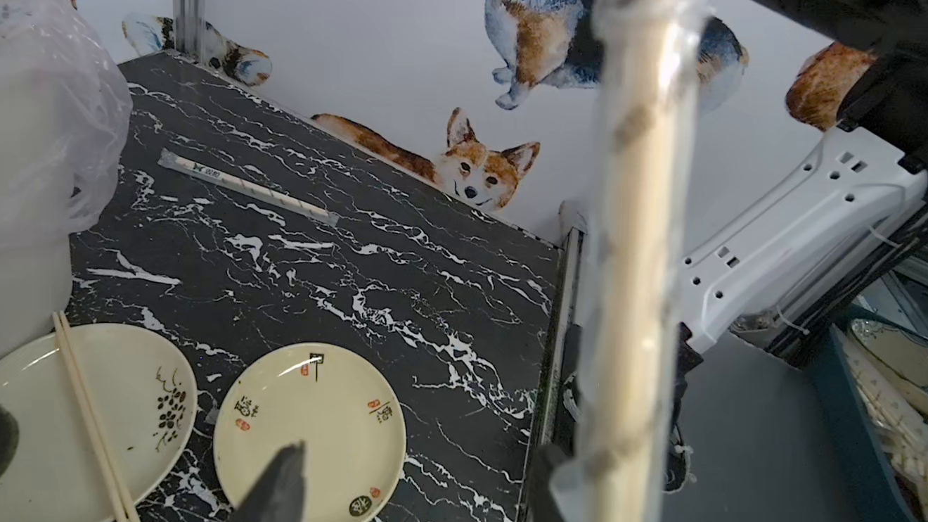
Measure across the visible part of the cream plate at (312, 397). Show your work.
Real size ≈ 14.9 cm
Edges: (228, 392), (395, 485)
Apparent size = √((395 − 228)² + (485 − 392)²) = 191 px
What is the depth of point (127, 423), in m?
0.351
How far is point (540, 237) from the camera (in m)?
0.728
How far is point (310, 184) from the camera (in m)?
0.629
